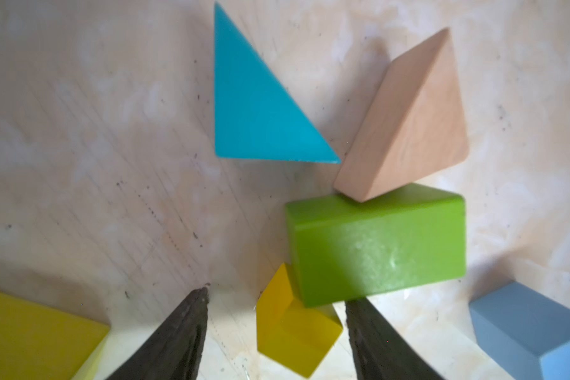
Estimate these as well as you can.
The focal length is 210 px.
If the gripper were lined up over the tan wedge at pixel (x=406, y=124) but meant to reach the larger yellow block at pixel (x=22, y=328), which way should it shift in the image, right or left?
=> Left
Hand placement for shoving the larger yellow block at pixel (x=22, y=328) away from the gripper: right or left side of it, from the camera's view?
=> Right
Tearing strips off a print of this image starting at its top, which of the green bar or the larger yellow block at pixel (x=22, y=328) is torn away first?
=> The green bar
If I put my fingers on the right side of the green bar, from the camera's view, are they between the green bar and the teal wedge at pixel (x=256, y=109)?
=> No
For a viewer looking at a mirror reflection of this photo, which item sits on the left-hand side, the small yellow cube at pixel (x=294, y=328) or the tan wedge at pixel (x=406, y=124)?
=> The tan wedge
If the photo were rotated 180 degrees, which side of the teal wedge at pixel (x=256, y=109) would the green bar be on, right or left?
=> Left
